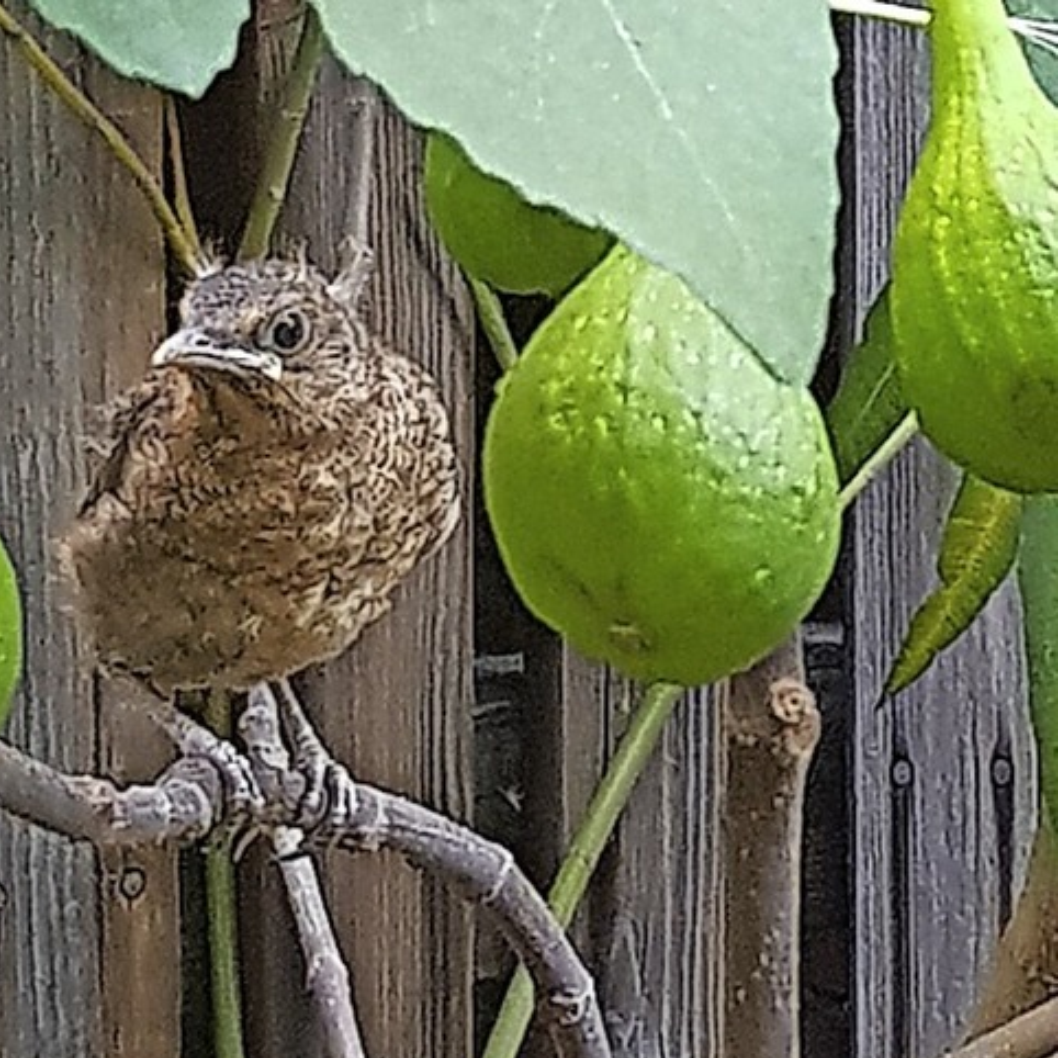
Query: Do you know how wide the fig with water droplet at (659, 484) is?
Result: It's about 5 cm across.
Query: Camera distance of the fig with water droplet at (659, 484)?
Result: Maybe 51 cm.
